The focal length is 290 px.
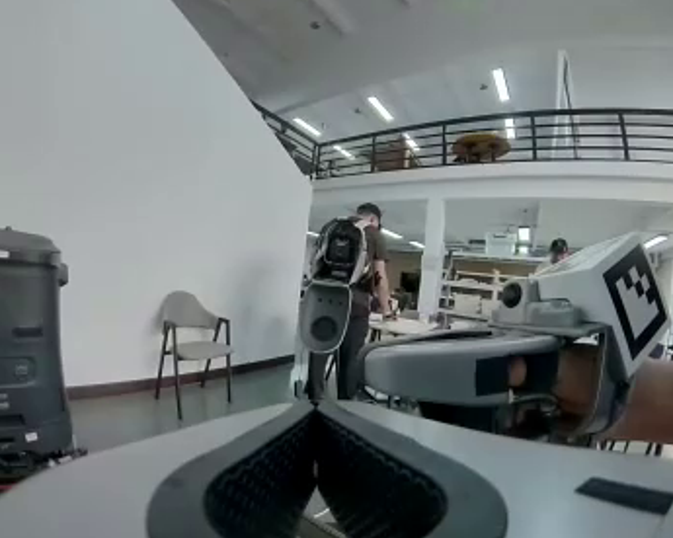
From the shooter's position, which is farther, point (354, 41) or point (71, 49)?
point (354, 41)

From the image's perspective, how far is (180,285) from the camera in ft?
6.683

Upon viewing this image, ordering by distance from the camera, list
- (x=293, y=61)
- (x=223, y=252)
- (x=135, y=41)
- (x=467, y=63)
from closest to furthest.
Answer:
(x=135, y=41) < (x=223, y=252) < (x=467, y=63) < (x=293, y=61)

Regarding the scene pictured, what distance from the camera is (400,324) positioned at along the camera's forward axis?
2.266 m

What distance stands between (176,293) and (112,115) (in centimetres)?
132.3

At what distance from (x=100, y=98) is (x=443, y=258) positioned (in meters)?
4.287

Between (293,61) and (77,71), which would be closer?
(77,71)

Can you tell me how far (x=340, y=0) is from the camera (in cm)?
427.9

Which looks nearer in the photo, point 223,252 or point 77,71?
point 77,71

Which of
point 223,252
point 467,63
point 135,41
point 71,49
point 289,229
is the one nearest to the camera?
point 71,49

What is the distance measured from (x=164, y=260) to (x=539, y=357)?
2.224 meters

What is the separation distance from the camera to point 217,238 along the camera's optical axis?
228.4 cm

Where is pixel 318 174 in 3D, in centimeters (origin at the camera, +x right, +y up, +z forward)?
(-34.6, 195.6, 587.4)

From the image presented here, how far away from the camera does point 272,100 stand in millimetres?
6503

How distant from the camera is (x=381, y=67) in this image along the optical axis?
5141 mm

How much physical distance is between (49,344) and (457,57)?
640.6 cm

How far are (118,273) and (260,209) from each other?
4.511ft

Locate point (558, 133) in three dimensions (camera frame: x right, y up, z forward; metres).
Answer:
(3.574, 2.119, 3.876)

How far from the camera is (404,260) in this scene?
7.915 meters

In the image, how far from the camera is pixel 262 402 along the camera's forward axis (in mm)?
2070

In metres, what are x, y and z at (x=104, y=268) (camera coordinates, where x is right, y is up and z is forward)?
(-1.477, 0.000, 1.556)

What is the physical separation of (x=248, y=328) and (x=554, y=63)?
6.592 meters

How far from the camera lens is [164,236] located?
6.221 feet
